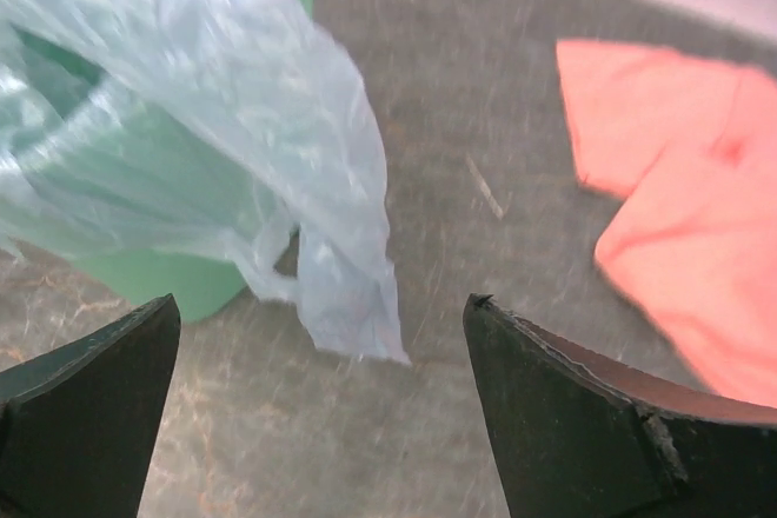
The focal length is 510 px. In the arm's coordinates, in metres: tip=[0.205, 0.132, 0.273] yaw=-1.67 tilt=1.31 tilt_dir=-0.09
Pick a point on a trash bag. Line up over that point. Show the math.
Trash bag: at (118, 106)
Spot straight below the gripper: (330, 414)
Offset right in the image ≈ -0.070 m
Offset up in the image ≈ 0.071 m
Image right, in the arm's axes = (cos(yaw), sin(yaw)) = (cos(-1.67), sin(-1.67)) = (-0.099, -0.995)
Image up, in the arm's axes = (-sin(yaw), cos(yaw)) = (0.995, -0.099)
Move = offset right * image right + offset up * image up = -0.070 * (-0.099, -0.995) + 0.071 * (0.995, -0.099) = (0.078, 0.063) m
Goal = tip + move = (0.205, 0.132) + (0.078, 0.063) = (0.283, 0.195) m
Length of the move = sqrt(0.078^2 + 0.063^2) = 0.100 m
Lined up before the move (within 0.02 m)? 0.100 >= 0.02, so no
